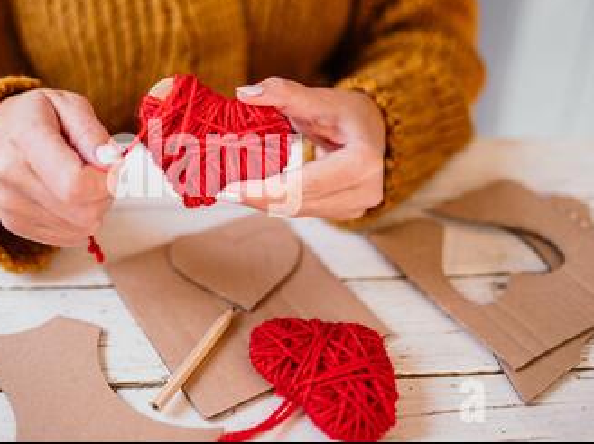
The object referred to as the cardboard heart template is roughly 0.094 metres long.
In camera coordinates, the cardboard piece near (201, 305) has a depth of 0.760 metres.
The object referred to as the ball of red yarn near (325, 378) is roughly 0.098 metres long.
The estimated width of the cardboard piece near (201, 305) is 0.126 metres.
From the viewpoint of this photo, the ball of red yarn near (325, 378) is 0.686 metres away.
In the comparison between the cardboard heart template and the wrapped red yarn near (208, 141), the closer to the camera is the wrapped red yarn.
